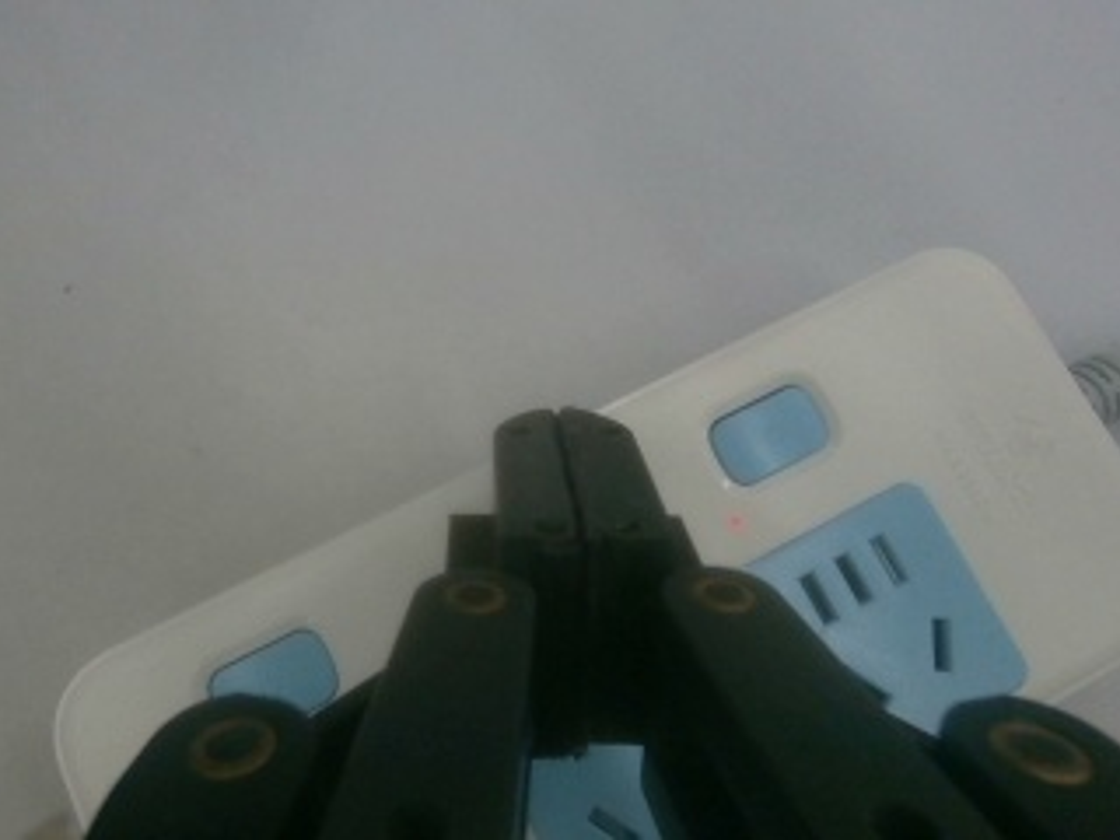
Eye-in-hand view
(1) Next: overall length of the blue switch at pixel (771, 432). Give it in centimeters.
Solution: 1.8
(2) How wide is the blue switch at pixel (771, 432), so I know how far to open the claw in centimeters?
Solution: 1.1
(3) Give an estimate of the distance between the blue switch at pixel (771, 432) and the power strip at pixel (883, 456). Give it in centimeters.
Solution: 1.8
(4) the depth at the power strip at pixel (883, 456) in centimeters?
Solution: 11.8
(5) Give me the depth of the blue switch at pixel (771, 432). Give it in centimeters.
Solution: 11.9
